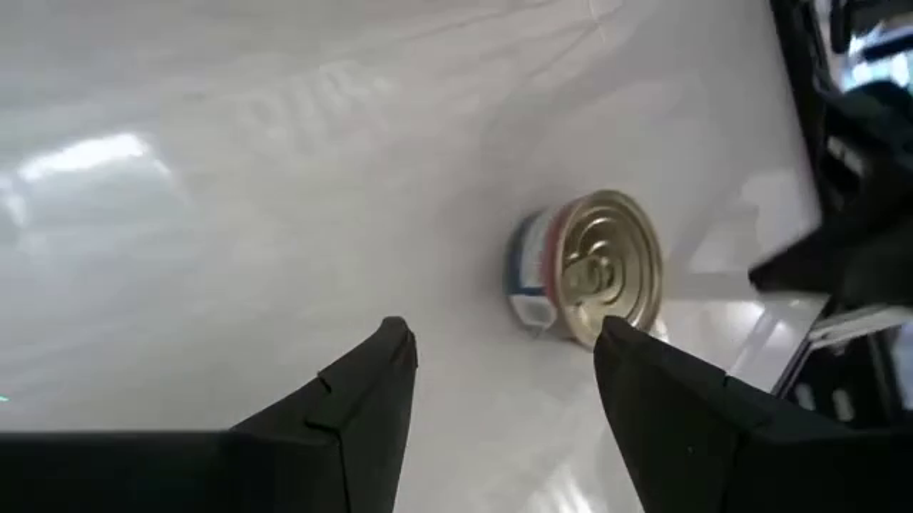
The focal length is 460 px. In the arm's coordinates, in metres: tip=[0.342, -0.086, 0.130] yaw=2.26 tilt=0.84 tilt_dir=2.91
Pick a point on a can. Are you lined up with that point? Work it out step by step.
Can: pixel (599, 268)
Spot straight below the gripper: (309, 331)
Error right in the image: about 0.129 m
Error up in the image: about 0.031 m
Image right, in the arm's axes = (cos(yaw), sin(yaw)) = (cos(2.26), sin(2.26)) = (-0.636, 0.772)
Image up, in the arm's axes = (-sin(yaw), cos(yaw)) = (-0.772, -0.636)
Move = error right * image right + error up * image up = 0.129 * (-0.636, 0.772) + 0.031 * (-0.772, -0.636) = (-0.106, 0.080) m
Target = tip + move = (0.342, -0.086) + (-0.106, 0.080) = (0.236, -0.006) m
Length of the move = sqrt((-0.106)^2 + 0.080^2) = 0.133 m
Lined up (within 0.02 m)? 0.133 >= 0.02, so no
